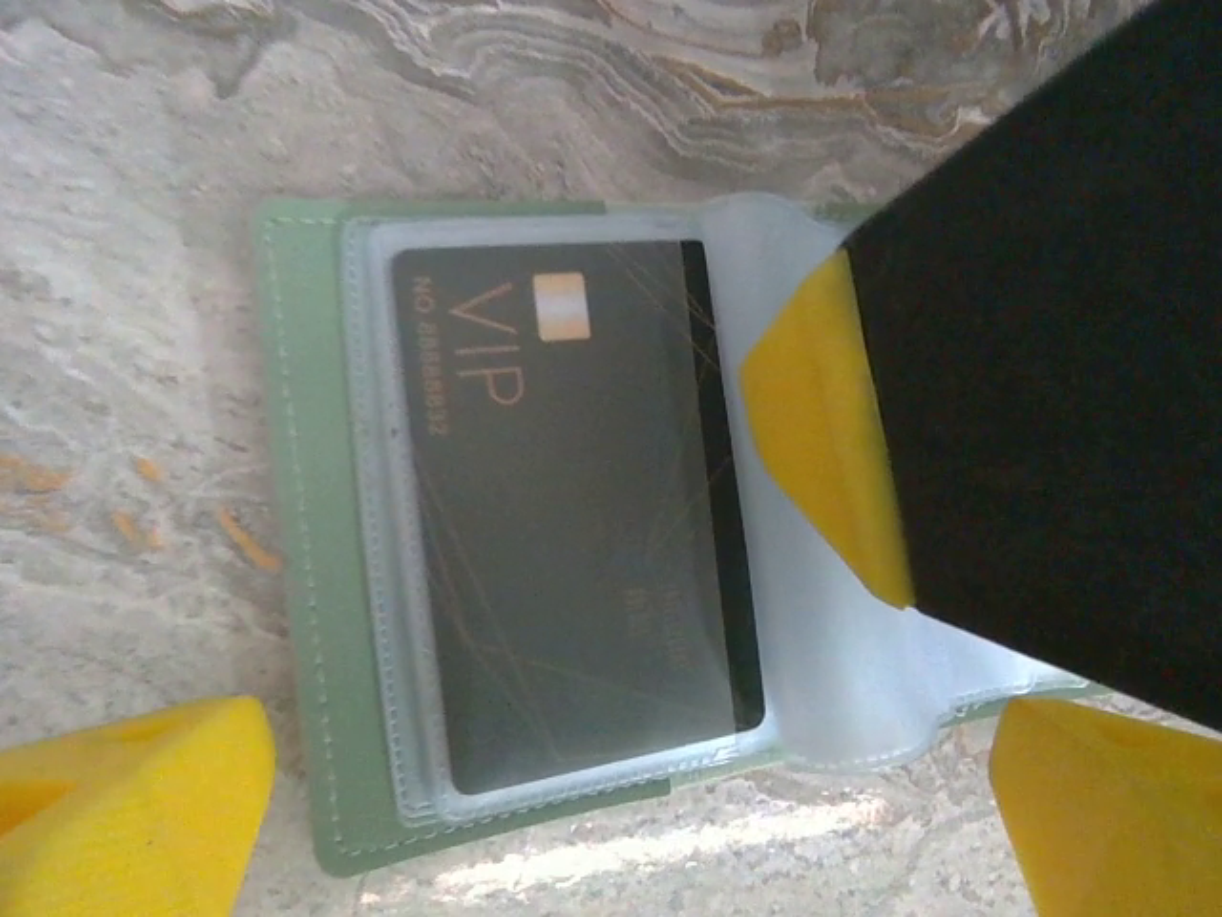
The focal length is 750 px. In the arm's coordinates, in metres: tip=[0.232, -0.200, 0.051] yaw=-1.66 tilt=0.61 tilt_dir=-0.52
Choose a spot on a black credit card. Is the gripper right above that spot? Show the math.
Black credit card: pixel (573, 516)
Spot straight below the gripper: (581, 694)
Offset right in the picture: about -0.002 m
Offset up in the picture: about 0.029 m
Picture right, in the arm's axes = (cos(yaw), sin(yaw)) = (cos(-1.66), sin(-1.66)) = (-0.089, -0.996)
Picture up, in the arm's axes = (-sin(yaw), cos(yaw)) = (0.996, -0.089)
Move = offset right * picture right + offset up * picture up = -0.002 * (-0.089, -0.996) + 0.029 * (0.996, -0.089) = (0.029, -0.001) m
Goal = tip + move = (0.232, -0.200) + (0.029, -0.001) = (0.261, -0.201) m
Distance to move = sqrt(0.029^2 + (-0.001)^2) = 0.029 m
Lined up (within 0.02 m)? 0.029 >= 0.02, so no
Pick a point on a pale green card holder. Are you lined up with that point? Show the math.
Pale green card holder: pixel (316, 574)
Spot straight below the gripper: (581, 694)
Offset right in the picture: about -0.041 m
Offset up in the picture: about 0.019 m
Picture right, in the arm's axes = (cos(yaw), sin(yaw)) = (cos(-1.66), sin(-1.66)) = (-0.089, -0.996)
Picture up, in the arm's axes = (-sin(yaw), cos(yaw)) = (0.996, -0.089)
Move = offset right * picture right + offset up * picture up = -0.041 * (-0.089, -0.996) + 0.019 * (0.996, -0.089) = (0.023, 0.039) m
Goal = tip + move = (0.232, -0.200) + (0.023, 0.039) = (0.255, -0.161) m
Distance to move = sqrt(0.023^2 + 0.039^2) = 0.045 m
Lined up (within 0.02 m)? 0.045 >= 0.02, so no
